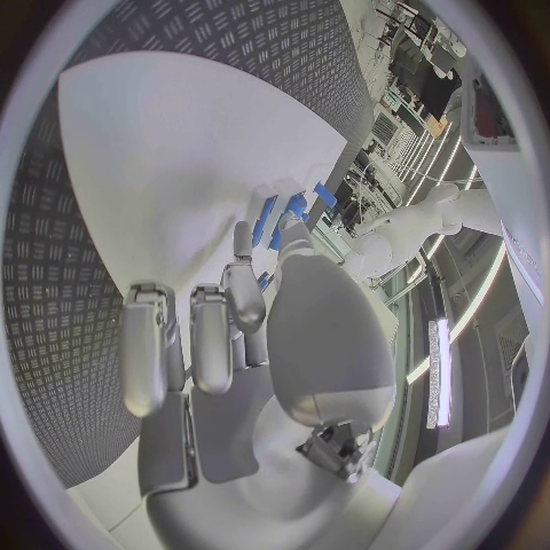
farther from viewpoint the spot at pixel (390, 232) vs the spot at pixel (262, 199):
The spot at pixel (390, 232)
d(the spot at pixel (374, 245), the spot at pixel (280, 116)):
13.0 in
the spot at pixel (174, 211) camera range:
2.8 in
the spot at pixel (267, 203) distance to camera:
5.0 in
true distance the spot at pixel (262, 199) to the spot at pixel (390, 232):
14.0 in
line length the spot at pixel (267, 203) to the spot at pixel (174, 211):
3.1 in
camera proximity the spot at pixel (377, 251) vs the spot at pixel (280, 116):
The spot at pixel (280, 116)
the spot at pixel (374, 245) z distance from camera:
12.3 in
